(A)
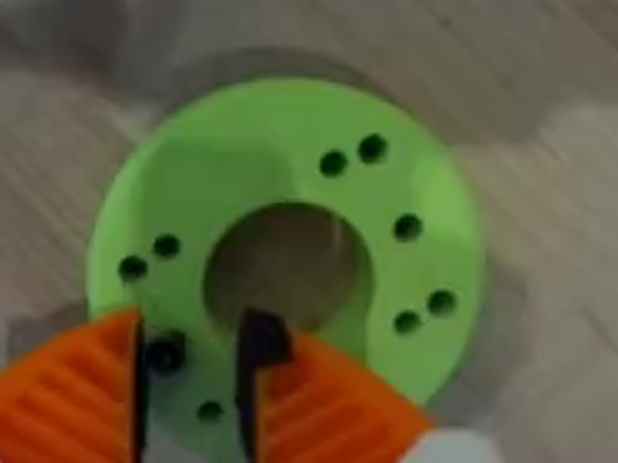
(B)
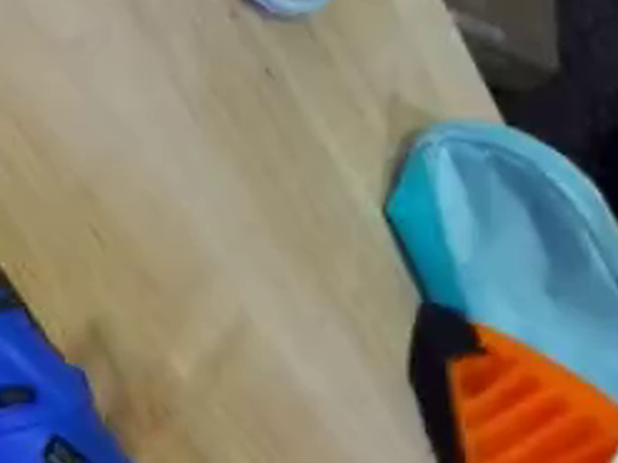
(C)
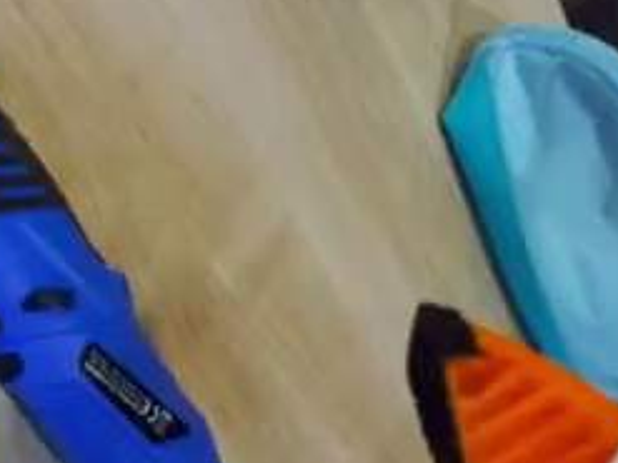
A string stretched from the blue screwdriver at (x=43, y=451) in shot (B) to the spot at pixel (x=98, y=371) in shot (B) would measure 7 cm.
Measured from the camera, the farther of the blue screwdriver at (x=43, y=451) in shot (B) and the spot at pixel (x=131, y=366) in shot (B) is the spot at pixel (x=131, y=366) in shot (B).
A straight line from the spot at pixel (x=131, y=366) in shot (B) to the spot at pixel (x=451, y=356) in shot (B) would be 20 cm long.
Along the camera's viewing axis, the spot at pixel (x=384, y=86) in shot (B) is 48 cm out.
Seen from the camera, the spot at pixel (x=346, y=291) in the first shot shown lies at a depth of 22 cm.
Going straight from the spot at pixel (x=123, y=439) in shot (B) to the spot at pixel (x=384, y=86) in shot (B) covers 23 cm.
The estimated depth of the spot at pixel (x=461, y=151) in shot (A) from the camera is 22 cm.
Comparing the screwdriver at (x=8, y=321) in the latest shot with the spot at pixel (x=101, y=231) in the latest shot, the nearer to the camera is the screwdriver at (x=8, y=321) in the latest shot.
